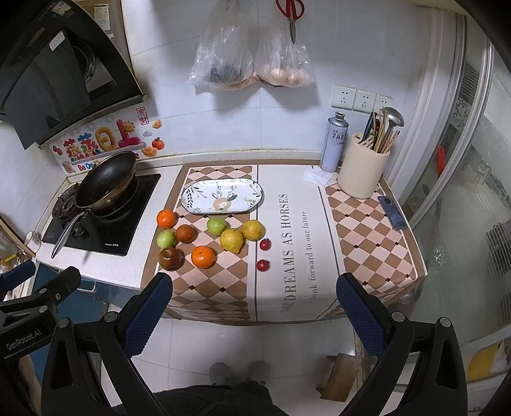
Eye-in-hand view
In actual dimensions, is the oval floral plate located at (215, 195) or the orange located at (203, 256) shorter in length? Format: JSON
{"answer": "orange"}
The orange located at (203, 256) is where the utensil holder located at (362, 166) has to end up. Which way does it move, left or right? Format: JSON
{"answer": "left"}
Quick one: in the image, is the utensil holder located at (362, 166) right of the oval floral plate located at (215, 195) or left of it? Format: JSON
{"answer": "right"}
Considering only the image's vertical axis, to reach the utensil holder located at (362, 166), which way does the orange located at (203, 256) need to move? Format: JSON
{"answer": "up"}
